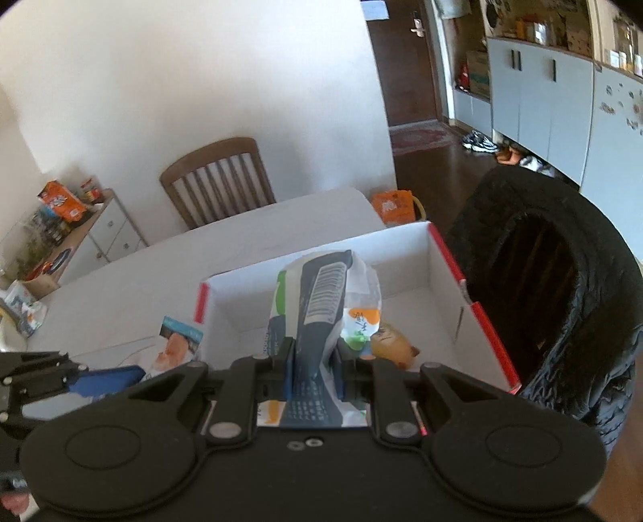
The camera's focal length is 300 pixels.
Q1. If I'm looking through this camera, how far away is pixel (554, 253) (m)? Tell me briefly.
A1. From the lens, pixel (554, 253) is about 0.454 metres away.

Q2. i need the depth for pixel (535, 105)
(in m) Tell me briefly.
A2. The depth of pixel (535, 105) is 1.301 metres.

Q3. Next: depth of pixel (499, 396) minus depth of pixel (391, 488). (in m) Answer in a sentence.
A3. The depth gap between pixel (391, 488) and the farther pixel (499, 396) is 0.021 metres.

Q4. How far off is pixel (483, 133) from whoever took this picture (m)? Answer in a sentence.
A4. From where the picture was taken, pixel (483, 133) is about 2.074 metres away.

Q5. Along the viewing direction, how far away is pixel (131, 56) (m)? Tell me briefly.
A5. The depth at pixel (131, 56) is 0.750 metres.

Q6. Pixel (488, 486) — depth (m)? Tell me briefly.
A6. Pixel (488, 486) lies at roughly 0.035 metres from the camera.

